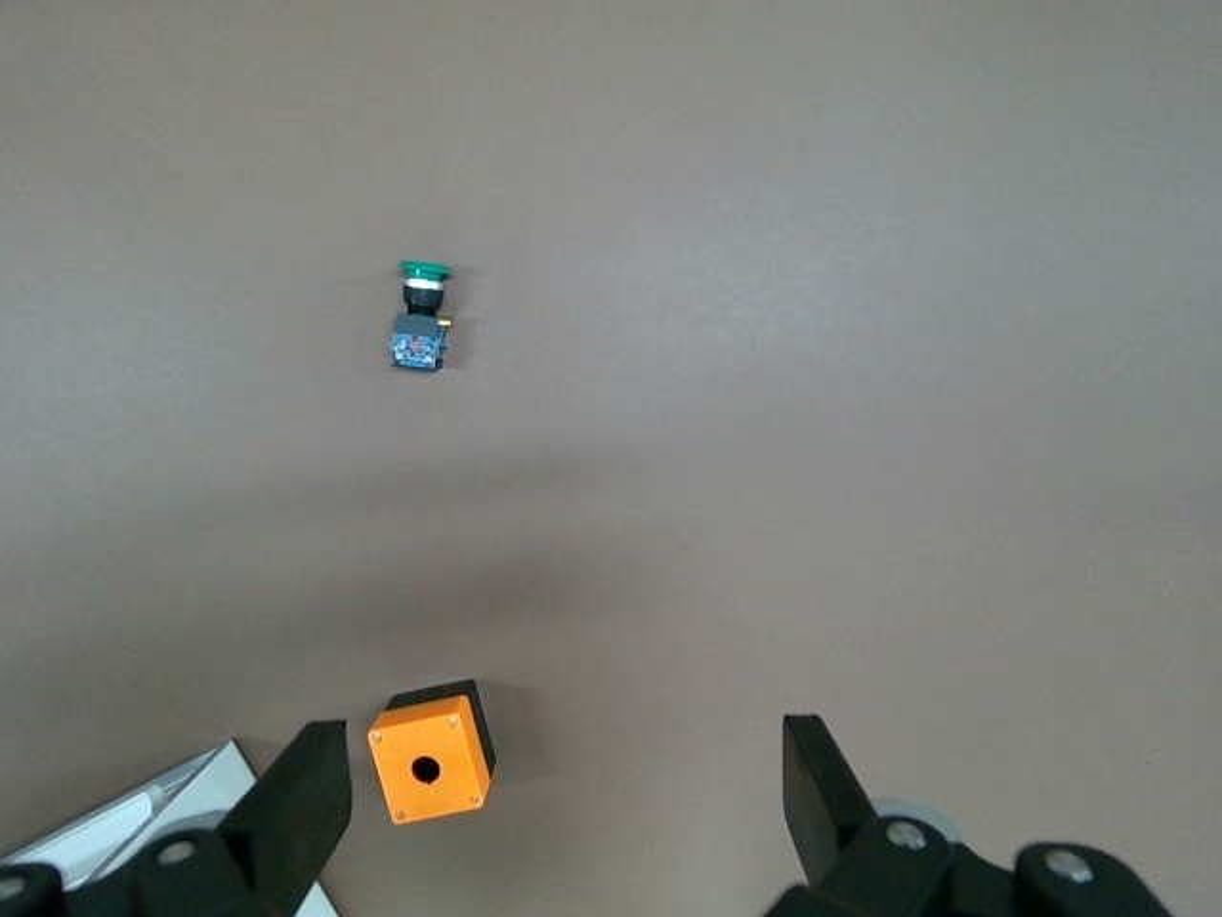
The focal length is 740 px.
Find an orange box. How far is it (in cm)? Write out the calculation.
Location: (430, 740)
Edge pixels: (420, 691), (445, 815)
Size in pixels = sqrt((445 - 420)**2 + (815 - 691)**2) = 126 px
Actual size ~ 9.6 cm
Distance from the camera = focal length * actual size / size in pixels = 740 * 9.6 / 126 = 56.4 cm
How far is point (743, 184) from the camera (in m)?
0.559
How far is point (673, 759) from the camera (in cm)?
62.5
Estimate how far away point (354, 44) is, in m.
0.545
